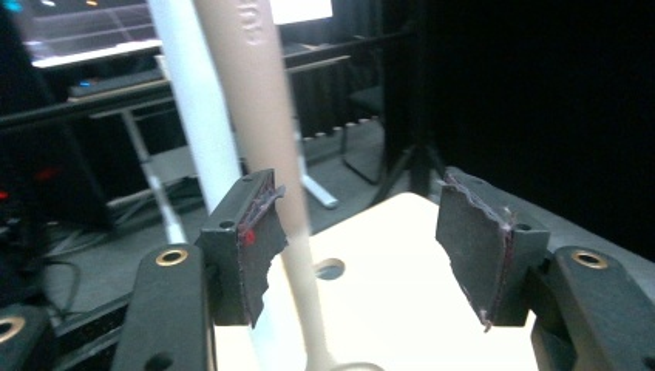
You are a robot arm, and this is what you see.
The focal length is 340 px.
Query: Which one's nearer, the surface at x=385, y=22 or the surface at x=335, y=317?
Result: The surface at x=335, y=317
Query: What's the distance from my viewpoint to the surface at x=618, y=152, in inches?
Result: 43.3 inches
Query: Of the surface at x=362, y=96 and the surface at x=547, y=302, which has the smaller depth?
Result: The surface at x=547, y=302
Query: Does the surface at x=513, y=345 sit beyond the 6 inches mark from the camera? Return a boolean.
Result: True
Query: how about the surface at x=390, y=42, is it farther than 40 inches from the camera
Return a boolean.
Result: True
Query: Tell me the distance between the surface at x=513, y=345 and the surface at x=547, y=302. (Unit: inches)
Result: 15.5 inches
